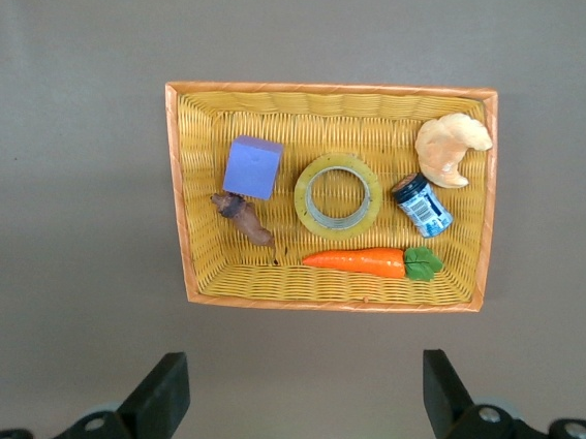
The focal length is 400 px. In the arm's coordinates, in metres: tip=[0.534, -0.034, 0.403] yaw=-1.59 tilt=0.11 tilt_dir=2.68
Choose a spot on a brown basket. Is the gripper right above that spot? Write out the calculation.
Brown basket: at (373, 122)
Spot straight below the gripper: (336, 190)
Error right in the picture ≈ 0.051 m
Error up in the picture ≈ 0.093 m
Picture right, in the arm's axes = (cos(yaw), sin(yaw)) = (cos(-1.59), sin(-1.59)) = (-0.019, -1.000)
Picture up, in the arm's axes = (-sin(yaw), cos(yaw)) = (1.000, -0.019)
Move = error right · picture right + error up · picture up = 0.051 · (-0.019, -1.000) + 0.093 · (1.000, -0.019) = (0.092, -0.053) m
New position = tip + move = (0.534, -0.034) + (0.092, -0.053) = (0.626, -0.087) m
Length of the move = √(0.092² + (-0.053)²) = 0.106 m
Lined up (within 0.02 m)? 0.106 ≥ 0.02, so no
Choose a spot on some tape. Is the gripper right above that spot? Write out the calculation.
Tape: at (329, 227)
Spot straight below the gripper: (336, 190)
Error right in the picture ≈ -0.008 m
Error up in the picture ≈ -0.041 m
Picture right, in the arm's axes = (cos(yaw), sin(yaw)) = (cos(-1.59), sin(-1.59)) = (-0.019, -1.000)
Picture up, in the arm's axes = (-sin(yaw), cos(yaw)) = (1.000, -0.019)
Move = error right · picture right + error up · picture up = -0.008 · (-0.019, -1.000) + (-0.041) · (1.000, -0.019) = (-0.041, 0.009) m
New position = tip + move = (0.534, -0.034) + (-0.041, 0.009) = (0.493, -0.025) m
Length of the move = √((-0.041)² + 0.009²) = 0.042 m
Lined up (within 0.02 m)? 0.042 ≥ 0.02, so no
